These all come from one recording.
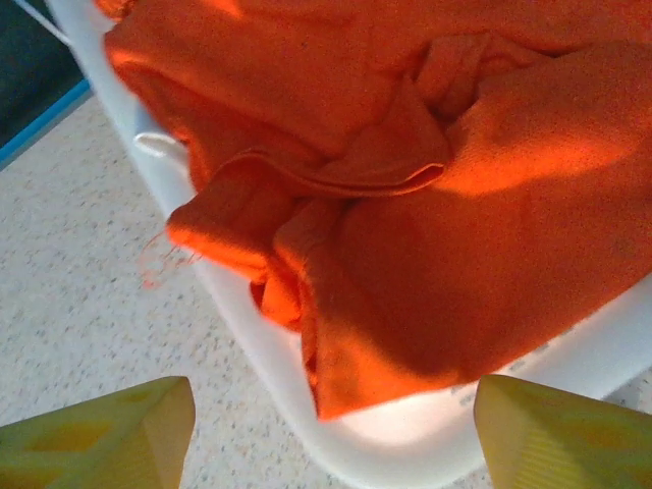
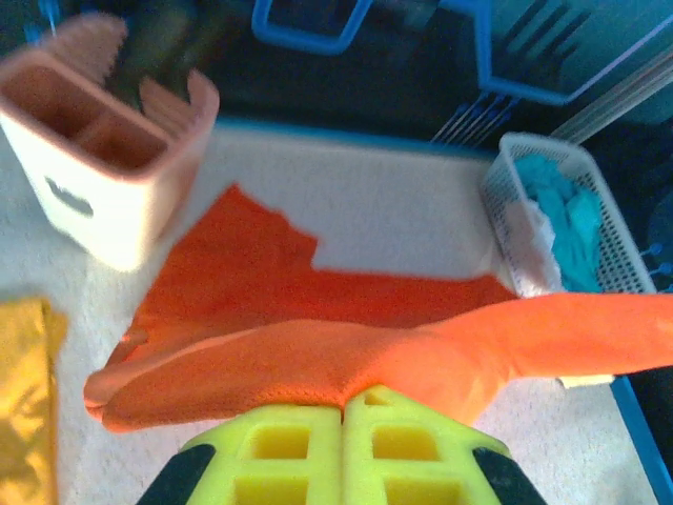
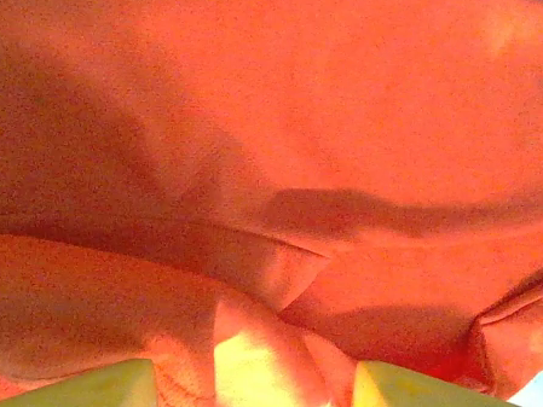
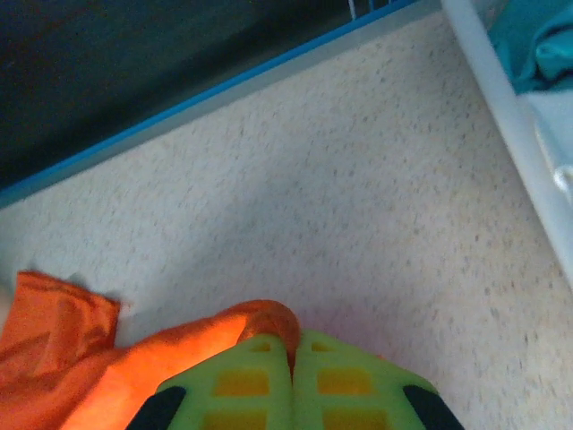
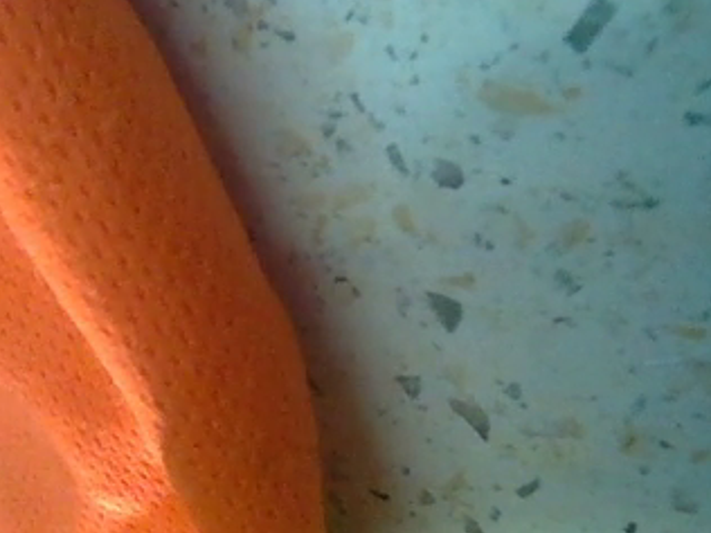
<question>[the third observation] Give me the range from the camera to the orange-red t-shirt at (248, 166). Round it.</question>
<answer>18 cm</answer>
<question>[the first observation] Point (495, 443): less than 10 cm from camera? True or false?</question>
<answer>true</answer>
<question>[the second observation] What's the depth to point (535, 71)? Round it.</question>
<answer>66 cm</answer>
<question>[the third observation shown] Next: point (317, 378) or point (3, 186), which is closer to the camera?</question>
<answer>point (3, 186)</answer>
